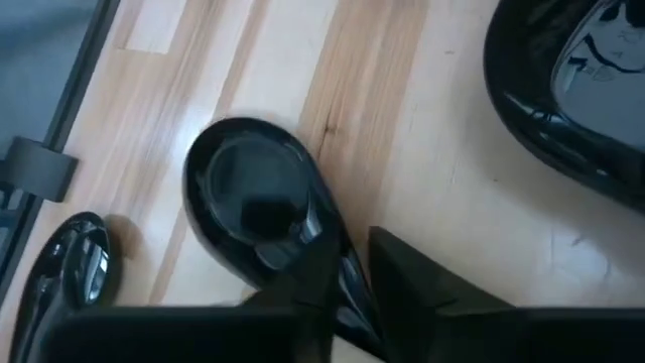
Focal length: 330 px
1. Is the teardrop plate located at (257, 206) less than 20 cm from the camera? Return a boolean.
True
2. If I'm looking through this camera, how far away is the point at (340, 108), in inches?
It's about 5.0 in away.
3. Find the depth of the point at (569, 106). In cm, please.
Roughly 7.5 cm from the viewpoint.
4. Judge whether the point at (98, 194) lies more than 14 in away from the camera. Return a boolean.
False
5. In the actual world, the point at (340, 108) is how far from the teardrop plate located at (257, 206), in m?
Close to 0.050 m.
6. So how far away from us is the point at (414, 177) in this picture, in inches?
Roughly 4.4 in from the viewpoint.
